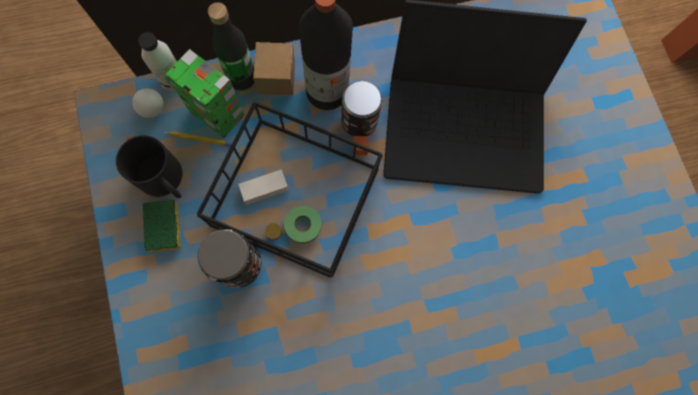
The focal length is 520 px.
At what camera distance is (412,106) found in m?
1.05

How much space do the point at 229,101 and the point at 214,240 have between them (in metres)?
0.27

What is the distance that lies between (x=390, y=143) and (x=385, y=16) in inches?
31.92

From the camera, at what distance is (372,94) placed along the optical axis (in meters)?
0.95

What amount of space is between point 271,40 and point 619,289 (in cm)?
120.7

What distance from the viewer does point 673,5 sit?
213.4cm

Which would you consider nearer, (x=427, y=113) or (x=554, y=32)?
(x=554, y=32)

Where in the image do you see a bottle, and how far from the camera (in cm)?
[157,58], 94.3 cm

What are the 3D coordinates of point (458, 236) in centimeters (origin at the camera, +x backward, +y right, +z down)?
(-100.2, 21.1, 7.5)

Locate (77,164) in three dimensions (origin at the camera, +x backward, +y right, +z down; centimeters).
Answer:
(-189.2, -98.5, -12.2)

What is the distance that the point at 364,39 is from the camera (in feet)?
3.60

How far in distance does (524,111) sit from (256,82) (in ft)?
1.77

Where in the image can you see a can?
(361, 108)

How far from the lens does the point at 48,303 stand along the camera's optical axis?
1.77 m

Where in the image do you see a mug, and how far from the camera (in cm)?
[147, 164], 101.3 cm

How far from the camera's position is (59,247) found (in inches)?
71.55

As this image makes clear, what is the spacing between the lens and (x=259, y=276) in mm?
972

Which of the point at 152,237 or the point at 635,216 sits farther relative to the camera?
the point at 635,216

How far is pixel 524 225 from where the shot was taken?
1012mm

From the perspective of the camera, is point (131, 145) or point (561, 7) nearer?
point (131, 145)
